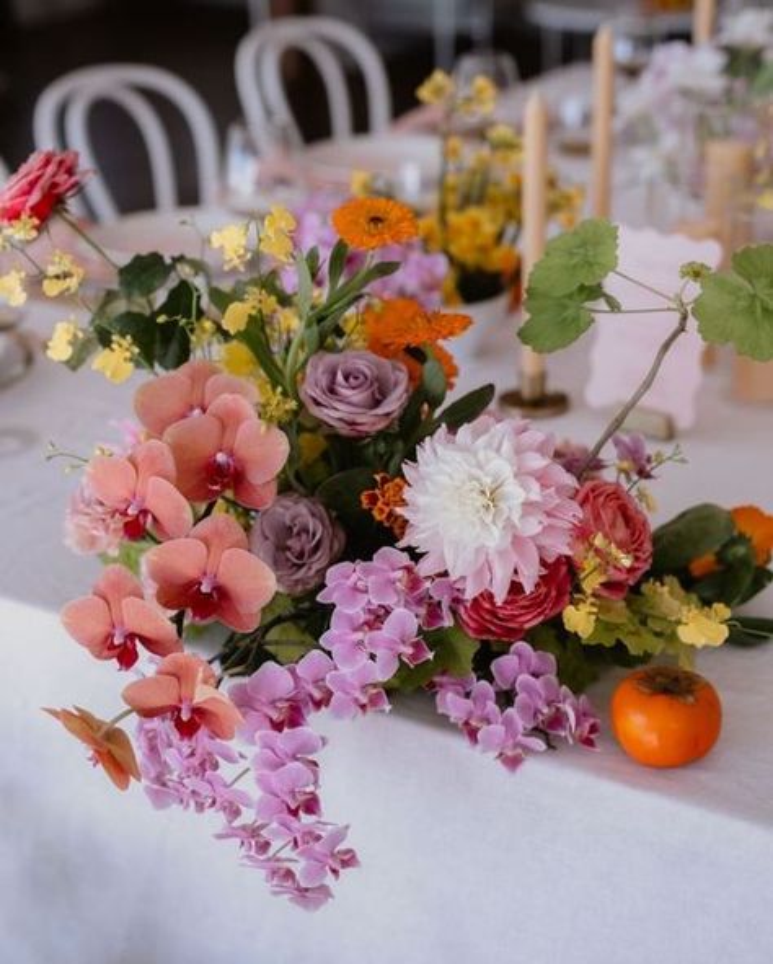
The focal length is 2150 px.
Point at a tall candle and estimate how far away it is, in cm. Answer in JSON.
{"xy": [534, 222], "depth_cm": 202.9}
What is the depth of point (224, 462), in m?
1.544
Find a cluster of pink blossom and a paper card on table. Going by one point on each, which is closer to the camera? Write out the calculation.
Cluster of pink blossom: at (289, 782), depth ≈ 154.2 cm
Paper card on table: at (648, 330), depth ≈ 203.4 cm
Depths: 154.2 < 203.4
Closer to the camera: cluster of pink blossom
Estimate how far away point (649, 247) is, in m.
2.004
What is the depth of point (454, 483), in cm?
150.1
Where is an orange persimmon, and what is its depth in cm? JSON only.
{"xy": [666, 716], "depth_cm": 157.3}
